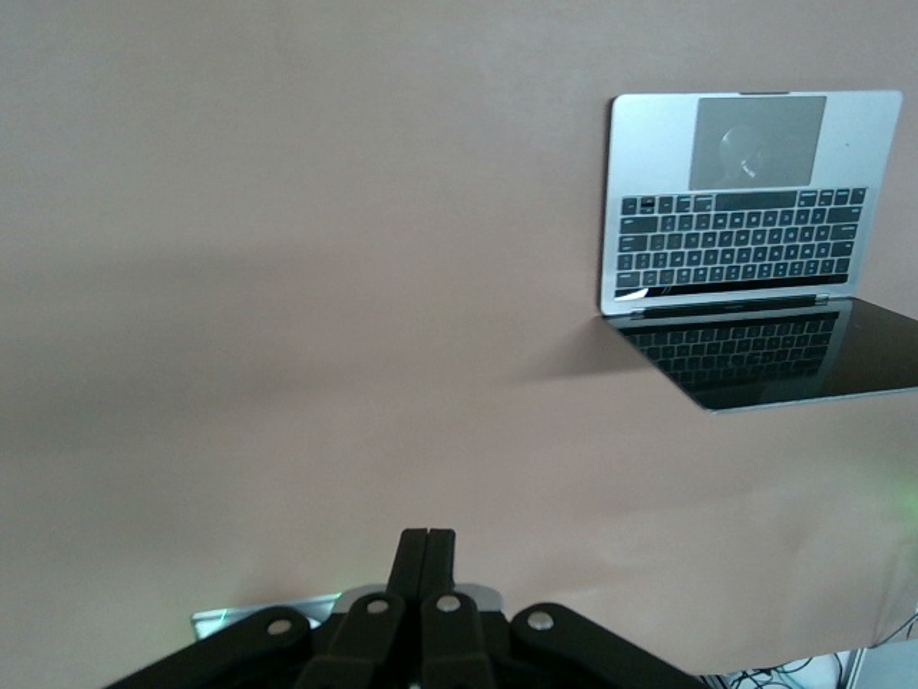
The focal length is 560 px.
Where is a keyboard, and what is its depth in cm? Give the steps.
Location: (683, 243)
Edge pixels: (738, 193), (742, 287)
Apparent span = √((742 − 738)² + (287 − 193)²) = 94 px
Real span ≈ 10.0 cm
Depth = focal length × real span / apparent span = 560 × 10.0 / 94 = 59.6 cm
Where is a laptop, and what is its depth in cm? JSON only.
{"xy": [743, 194], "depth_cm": 55.6}
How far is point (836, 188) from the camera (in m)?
0.571
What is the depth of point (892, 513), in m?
0.764
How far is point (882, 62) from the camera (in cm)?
53.5
